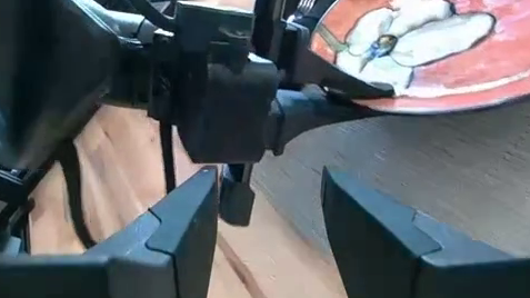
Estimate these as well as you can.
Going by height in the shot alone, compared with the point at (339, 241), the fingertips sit higher.
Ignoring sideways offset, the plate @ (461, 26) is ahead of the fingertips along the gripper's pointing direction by 15.6 centimeters.
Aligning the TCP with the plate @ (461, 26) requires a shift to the right.
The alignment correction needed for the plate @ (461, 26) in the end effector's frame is 13.9 centimeters right and 3.0 centimeters up.
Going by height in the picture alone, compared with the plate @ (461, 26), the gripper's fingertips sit lower.
